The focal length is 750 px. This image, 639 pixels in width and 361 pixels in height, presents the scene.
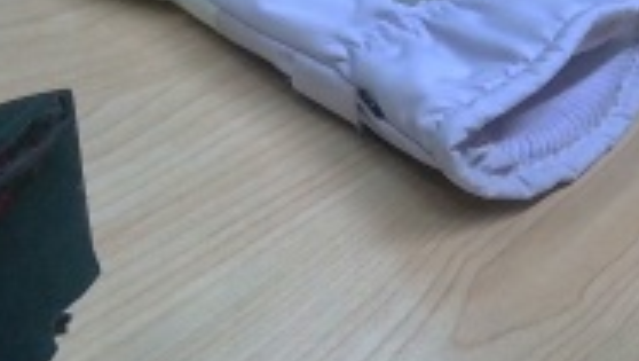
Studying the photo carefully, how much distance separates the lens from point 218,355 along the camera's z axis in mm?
160

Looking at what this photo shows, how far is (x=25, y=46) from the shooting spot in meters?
0.26

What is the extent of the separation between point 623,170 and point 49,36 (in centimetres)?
19.6

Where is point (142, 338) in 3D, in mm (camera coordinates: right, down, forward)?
(-36, 32, 163)

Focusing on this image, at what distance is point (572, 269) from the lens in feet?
0.60

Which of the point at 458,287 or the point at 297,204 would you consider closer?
the point at 458,287

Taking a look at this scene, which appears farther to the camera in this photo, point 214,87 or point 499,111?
point 214,87

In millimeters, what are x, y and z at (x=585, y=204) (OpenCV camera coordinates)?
(74, 7, 203)

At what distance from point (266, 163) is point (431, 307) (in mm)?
66

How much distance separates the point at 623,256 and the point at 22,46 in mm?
201

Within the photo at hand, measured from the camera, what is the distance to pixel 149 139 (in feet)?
0.72

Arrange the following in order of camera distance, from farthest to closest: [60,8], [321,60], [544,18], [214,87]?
1. [60,8]
2. [214,87]
3. [321,60]
4. [544,18]

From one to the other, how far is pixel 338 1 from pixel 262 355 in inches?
4.33

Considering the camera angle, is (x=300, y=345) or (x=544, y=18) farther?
(x=544, y=18)

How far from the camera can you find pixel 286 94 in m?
0.24

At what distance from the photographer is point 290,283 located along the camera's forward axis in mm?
177

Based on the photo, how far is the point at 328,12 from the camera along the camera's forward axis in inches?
8.61

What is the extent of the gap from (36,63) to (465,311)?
0.16 metres

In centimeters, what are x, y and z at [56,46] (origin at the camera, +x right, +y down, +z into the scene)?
(-8.9, -4.6, 25.7)

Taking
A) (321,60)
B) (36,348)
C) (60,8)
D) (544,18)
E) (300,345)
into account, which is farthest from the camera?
(60,8)

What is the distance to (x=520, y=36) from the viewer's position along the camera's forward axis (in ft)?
0.62

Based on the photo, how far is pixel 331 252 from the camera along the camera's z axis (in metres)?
0.18

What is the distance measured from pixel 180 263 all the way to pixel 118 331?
0.074 ft
